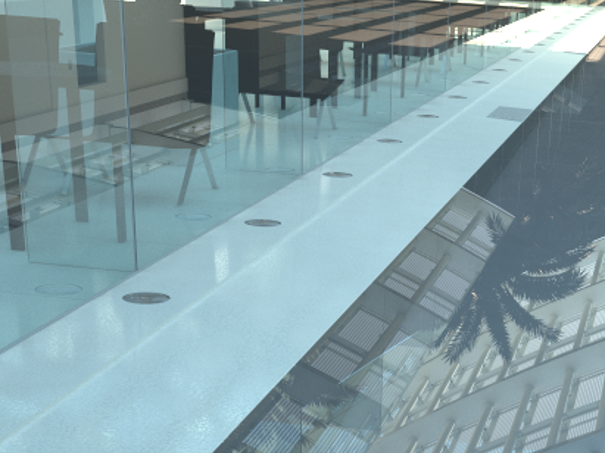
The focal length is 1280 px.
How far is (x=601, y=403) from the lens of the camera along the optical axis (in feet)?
14.9

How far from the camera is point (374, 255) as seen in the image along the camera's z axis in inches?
266

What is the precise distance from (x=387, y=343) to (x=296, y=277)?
3.47ft

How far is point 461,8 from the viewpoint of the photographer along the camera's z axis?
14758 mm

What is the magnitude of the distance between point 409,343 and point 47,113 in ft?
5.23

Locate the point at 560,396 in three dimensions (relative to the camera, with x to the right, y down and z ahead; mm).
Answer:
(926, 587, 4622)

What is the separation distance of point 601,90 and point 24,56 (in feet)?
37.8

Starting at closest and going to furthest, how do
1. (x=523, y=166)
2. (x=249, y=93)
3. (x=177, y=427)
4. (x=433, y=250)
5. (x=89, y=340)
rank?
1. (x=177, y=427)
2. (x=89, y=340)
3. (x=433, y=250)
4. (x=249, y=93)
5. (x=523, y=166)

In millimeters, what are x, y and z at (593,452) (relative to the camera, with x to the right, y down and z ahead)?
(935, 699, 4070)

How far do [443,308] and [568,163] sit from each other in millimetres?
4541

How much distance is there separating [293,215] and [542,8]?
56.2ft

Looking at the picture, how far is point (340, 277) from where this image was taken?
627 cm

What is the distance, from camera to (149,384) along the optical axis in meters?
4.60

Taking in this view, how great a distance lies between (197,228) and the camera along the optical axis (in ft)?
22.4

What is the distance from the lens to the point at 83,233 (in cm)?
550

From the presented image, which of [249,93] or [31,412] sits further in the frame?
[249,93]

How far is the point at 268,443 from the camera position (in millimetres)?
4100

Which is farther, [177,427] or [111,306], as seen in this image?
[111,306]

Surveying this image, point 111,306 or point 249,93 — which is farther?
point 249,93

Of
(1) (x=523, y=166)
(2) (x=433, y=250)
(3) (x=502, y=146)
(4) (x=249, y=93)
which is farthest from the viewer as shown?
(3) (x=502, y=146)

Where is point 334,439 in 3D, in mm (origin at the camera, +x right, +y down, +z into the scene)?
(95, 666, 4149)

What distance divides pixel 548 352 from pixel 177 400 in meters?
1.58

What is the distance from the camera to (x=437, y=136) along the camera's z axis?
1103cm
